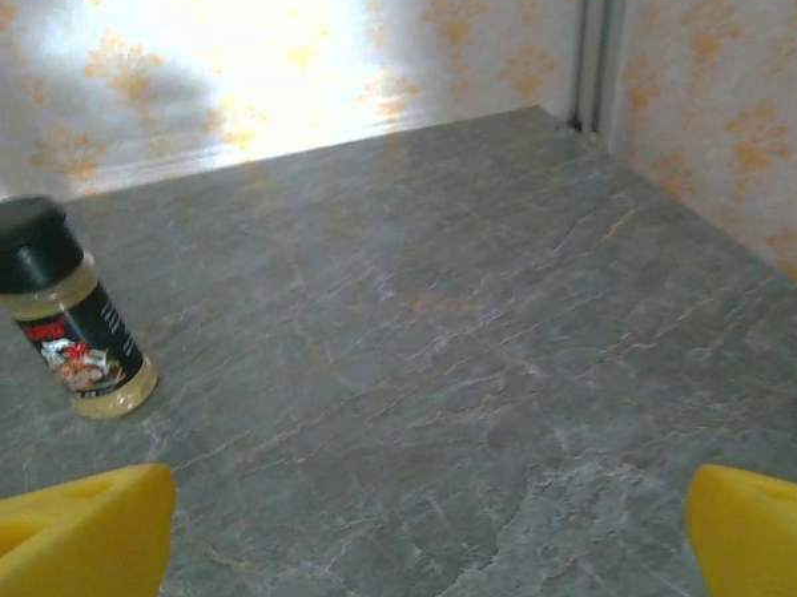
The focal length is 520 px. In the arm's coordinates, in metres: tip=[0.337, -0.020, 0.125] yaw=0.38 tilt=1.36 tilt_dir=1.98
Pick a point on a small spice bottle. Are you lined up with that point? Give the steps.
Small spice bottle: pixel (75, 327)
Going straight down, the gripper lands: below the picture
Offset right in the picture ≈ -0.163 m
Offset up in the picture ≈ 0.117 m
Picture right, in the arm's axes = (cos(yaw), sin(yaw)) = (cos(0.38), sin(0.38)) = (0.929, 0.371)
Picture up, in the arm's axes = (-sin(yaw), cos(yaw)) = (-0.371, 0.929)
Move = offset right × picture right + offset up × picture up = -0.163 × (0.929, 0.371) + 0.117 × (-0.371, 0.929) = (-0.195, 0.048) m
Goal = tip + move = (0.337, -0.020) + (-0.195, 0.048) = (0.142, 0.028) m
Length of the move = √((-0.195)² + 0.048²) = 0.201 m
Lined up (within 0.02 m)? 0.201 ≥ 0.02, so no
